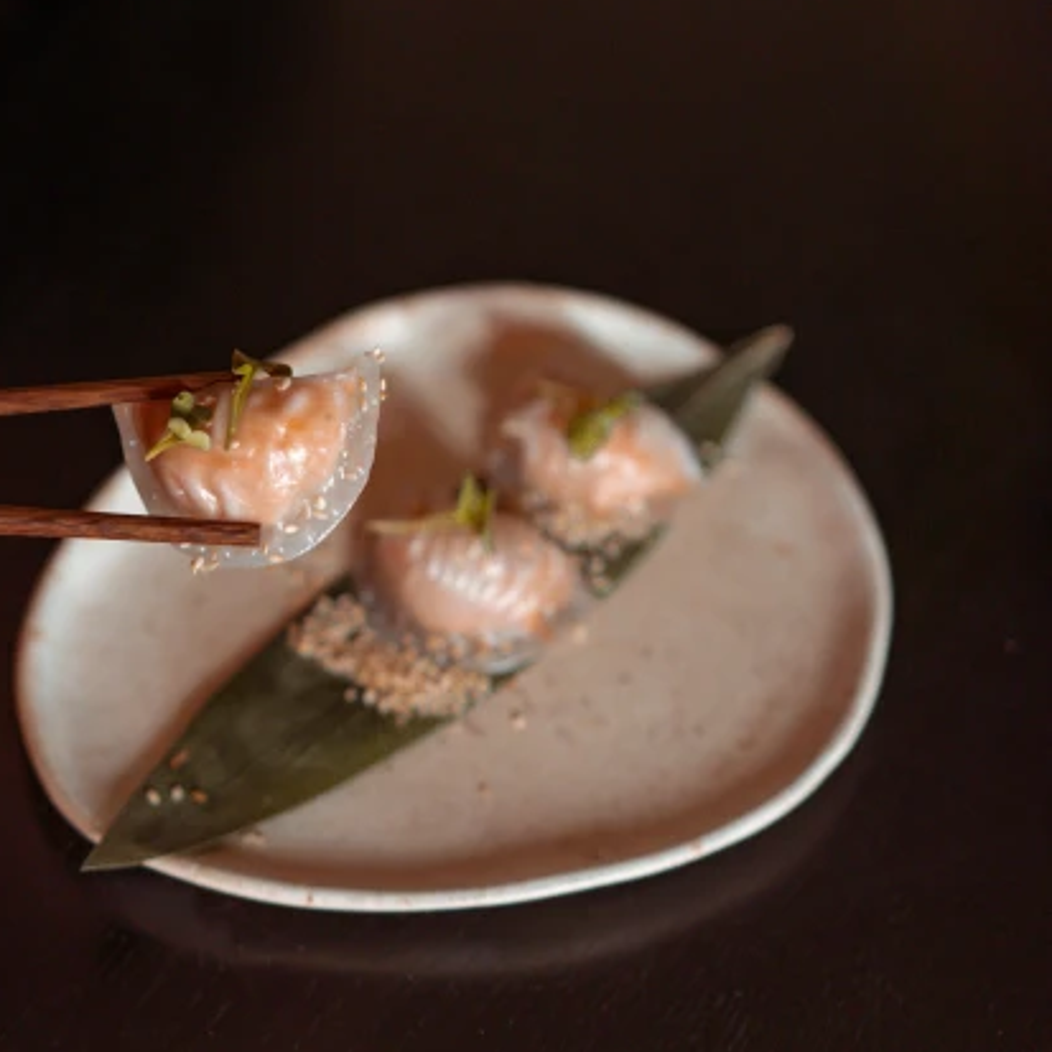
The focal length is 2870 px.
Q: How far back from the lens is the white ceramic plate at pixel (561, 737)?
A: 615 millimetres.
Q: Need the farther of the spot at pixel (826, 309) and the spot at pixel (169, 887) from the camera.
A: The spot at pixel (826, 309).
Q: From the camera's point of view, is the spot at pixel (436, 156) more than 400 millimetres away? Answer yes or no.
A: Yes.
Q: Determine whether the green sprout garnish at pixel (457, 515) is located at a distance greater than 1000 millimetres from the camera. Answer yes or no.
A: No.
Q: Judge whether the food held by chopsticks at pixel (258, 454) lies more than 800 millimetres away from the camera. Answer yes or no.
A: No.
Q: How far is the green sprout garnish at pixel (457, 515) to the food held by chopsticks at pixel (258, 454)?
A: 71 millimetres.
